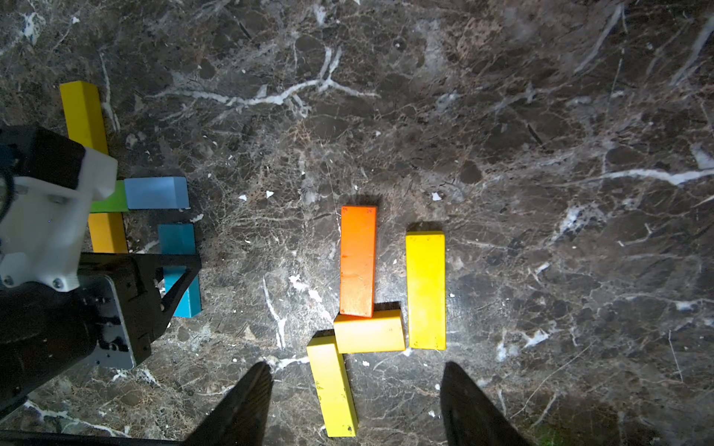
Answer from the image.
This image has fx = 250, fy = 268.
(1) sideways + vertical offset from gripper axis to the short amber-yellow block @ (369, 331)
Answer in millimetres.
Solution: right 12 millimetres, then down 84 millimetres
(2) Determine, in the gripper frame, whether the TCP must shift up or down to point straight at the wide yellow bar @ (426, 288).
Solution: down
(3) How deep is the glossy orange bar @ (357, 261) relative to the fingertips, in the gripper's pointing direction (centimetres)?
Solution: 11.4 centimetres
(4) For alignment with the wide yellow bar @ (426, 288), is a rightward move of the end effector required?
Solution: yes
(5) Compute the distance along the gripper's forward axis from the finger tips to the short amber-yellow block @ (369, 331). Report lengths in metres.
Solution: 0.094 metres
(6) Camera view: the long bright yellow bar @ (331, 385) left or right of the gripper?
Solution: left
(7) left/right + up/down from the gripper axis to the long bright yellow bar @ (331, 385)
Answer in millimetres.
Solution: left 21 millimetres, then down 139 millimetres
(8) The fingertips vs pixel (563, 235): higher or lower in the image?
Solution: lower
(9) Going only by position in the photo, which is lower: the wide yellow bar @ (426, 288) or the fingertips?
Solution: the fingertips
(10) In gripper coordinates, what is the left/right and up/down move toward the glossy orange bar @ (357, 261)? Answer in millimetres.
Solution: right 2 millimetres, then down 30 millimetres
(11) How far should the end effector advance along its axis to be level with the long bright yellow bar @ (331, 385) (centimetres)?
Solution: 8.4 centimetres
